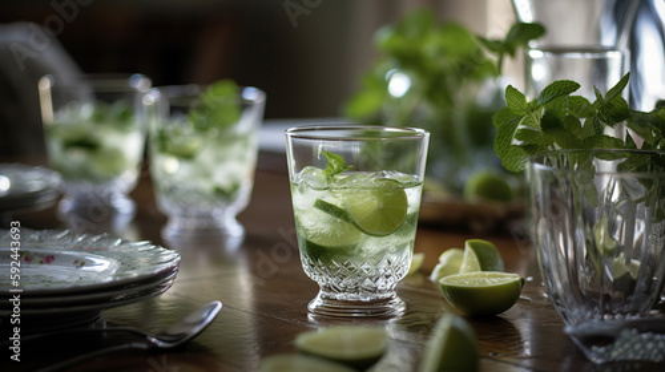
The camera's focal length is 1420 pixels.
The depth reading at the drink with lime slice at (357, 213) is 28 in.
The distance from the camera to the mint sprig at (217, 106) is 39 in.
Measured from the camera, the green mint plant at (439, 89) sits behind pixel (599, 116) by 17 in.
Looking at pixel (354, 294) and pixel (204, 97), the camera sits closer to pixel (354, 294).
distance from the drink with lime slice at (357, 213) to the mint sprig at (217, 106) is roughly 12 in
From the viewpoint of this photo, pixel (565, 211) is 26 in away.
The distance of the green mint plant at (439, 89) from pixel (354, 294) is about 17 in.
